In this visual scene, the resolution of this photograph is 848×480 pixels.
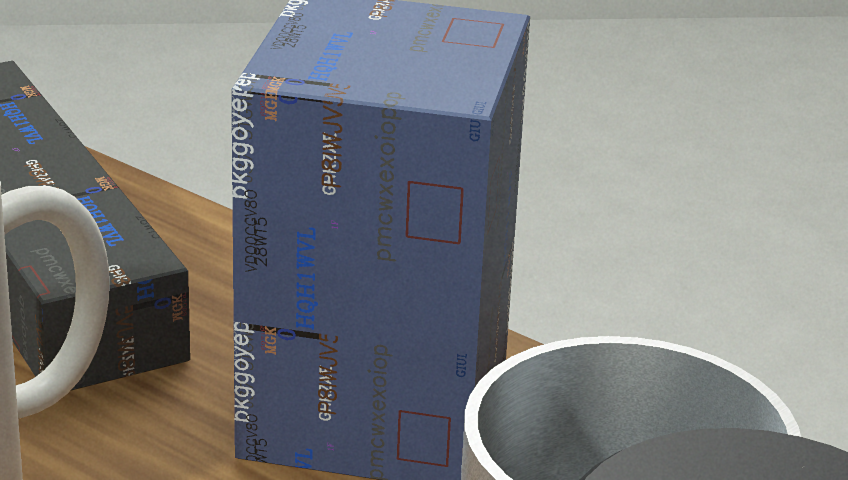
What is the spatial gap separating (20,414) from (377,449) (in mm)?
107

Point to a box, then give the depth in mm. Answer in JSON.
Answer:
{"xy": [373, 231], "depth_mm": 567}

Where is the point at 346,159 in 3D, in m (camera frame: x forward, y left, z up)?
(0.557, 0.022, 0.022)

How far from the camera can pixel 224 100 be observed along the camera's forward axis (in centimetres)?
273.2

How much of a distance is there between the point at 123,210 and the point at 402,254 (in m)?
0.144

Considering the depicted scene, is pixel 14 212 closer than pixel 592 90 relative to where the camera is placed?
Yes

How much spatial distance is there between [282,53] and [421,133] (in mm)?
53

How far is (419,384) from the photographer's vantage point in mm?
589

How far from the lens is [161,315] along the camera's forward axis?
0.648 meters

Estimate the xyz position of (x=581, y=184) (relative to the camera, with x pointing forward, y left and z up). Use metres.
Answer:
(2.561, -0.202, 0.071)

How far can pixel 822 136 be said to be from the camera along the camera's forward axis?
270.8cm

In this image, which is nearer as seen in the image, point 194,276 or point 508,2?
point 194,276

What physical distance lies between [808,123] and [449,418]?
2.221 meters

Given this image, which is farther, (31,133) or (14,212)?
(31,133)

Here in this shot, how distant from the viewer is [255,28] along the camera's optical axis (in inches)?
115.96

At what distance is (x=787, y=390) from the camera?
7.110 feet

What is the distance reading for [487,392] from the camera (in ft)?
1.577

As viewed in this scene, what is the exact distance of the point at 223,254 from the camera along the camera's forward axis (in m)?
0.724
